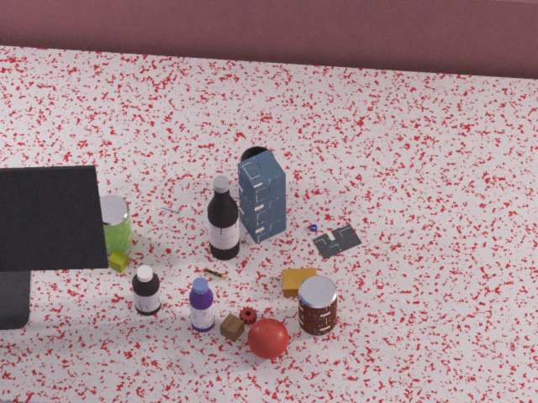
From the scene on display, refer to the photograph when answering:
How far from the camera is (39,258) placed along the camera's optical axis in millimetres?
4261

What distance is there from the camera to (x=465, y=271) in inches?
172.59

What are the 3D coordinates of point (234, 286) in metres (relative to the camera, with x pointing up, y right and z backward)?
(-0.168, -0.069, -4.371)

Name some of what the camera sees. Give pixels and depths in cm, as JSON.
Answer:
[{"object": "bottle", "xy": [146, 291], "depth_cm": 426.6}, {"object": "can", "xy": [116, 222], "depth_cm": 433.0}]

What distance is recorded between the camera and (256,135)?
4.581 meters

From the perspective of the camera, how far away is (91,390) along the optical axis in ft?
13.914

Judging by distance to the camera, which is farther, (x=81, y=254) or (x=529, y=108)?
(x=529, y=108)

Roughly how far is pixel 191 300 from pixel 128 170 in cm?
41.7

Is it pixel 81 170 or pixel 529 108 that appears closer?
pixel 81 170

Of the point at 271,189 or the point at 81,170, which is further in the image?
the point at 271,189

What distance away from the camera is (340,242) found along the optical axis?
4.426 metres

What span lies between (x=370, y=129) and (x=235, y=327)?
0.568m

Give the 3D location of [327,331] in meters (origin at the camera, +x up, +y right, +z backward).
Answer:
(-0.252, 0.113, -4.295)

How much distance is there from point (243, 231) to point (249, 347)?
0.271 m

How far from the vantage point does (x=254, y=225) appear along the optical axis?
14.367ft

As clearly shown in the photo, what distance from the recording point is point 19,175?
13.238ft

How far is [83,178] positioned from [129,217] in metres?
0.334

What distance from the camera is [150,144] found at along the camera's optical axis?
14.996ft
